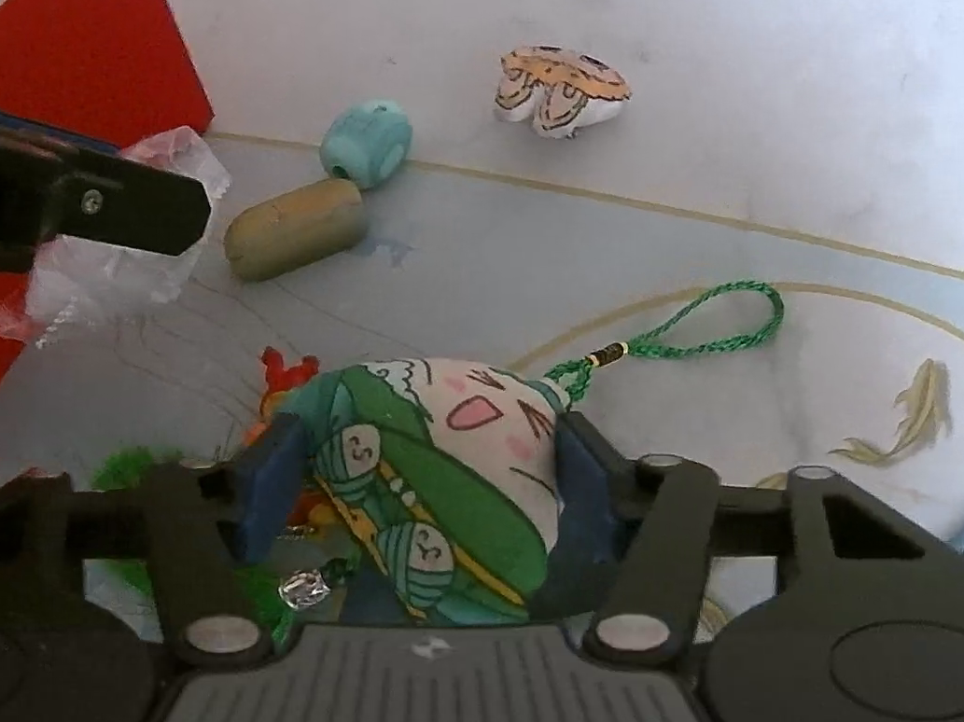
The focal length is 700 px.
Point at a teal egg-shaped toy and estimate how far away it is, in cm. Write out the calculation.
Location: (366, 143)
Endpoints: (336, 119), (399, 166)
Apparent span = sqrt((399 - 336)^2 + (166 - 119)^2) = 79 px
True span: about 3.0 cm
Depth = focal length * true span / apparent span = 700 * 3.0 / 79 = 26.6 cm
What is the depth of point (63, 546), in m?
0.067
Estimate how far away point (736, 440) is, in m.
0.179
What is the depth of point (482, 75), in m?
0.304
